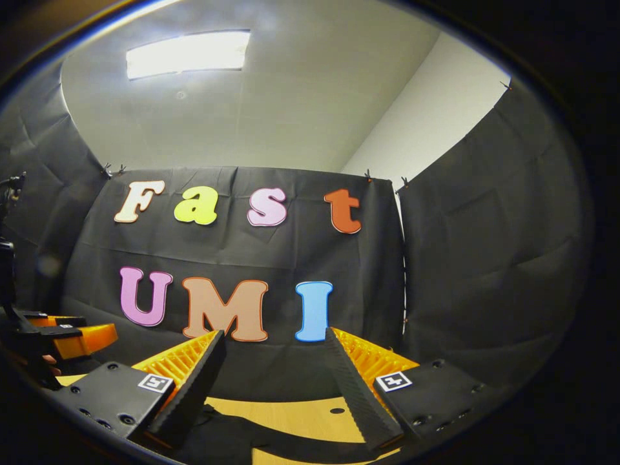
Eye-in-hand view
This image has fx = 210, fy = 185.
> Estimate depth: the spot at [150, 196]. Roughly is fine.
93 cm
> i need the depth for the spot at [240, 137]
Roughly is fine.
210 cm
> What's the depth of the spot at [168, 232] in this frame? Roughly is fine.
84 cm
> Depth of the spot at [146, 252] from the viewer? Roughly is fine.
76 cm
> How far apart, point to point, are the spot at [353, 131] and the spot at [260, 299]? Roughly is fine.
225 cm
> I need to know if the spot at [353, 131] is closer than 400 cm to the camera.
yes
